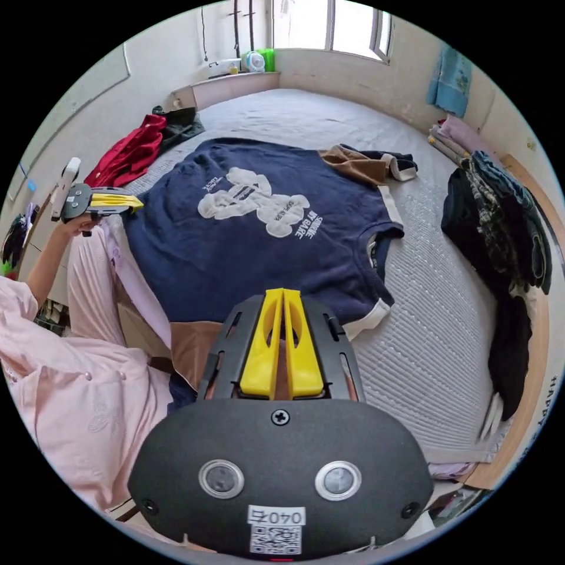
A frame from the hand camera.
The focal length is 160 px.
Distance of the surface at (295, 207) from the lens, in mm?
about 250 millimeters
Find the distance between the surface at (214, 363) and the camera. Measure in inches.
about 2.6 inches
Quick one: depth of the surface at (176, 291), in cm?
about 20.9 centimeters
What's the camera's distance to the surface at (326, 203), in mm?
about 259 millimeters
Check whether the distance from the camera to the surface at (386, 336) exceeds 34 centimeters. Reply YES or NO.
NO
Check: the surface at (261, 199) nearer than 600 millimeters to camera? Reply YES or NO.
YES
